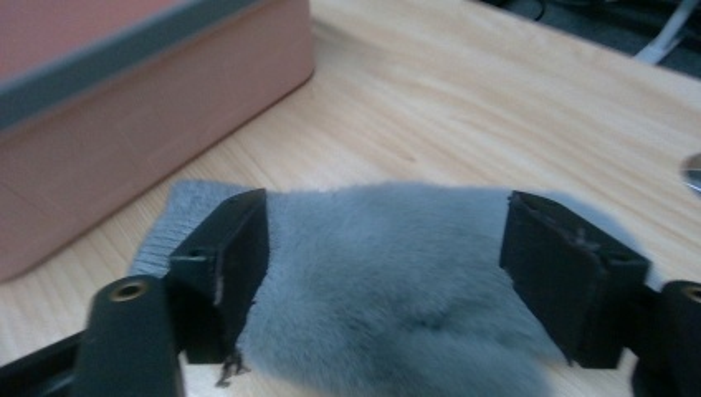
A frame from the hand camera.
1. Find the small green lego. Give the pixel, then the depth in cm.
not in frame
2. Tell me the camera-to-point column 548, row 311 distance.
8.1 centimetres
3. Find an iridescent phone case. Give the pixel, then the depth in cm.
can't see any iridescent phone case
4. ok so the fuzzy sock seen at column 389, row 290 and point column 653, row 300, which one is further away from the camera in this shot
the fuzzy sock seen at column 389, row 290
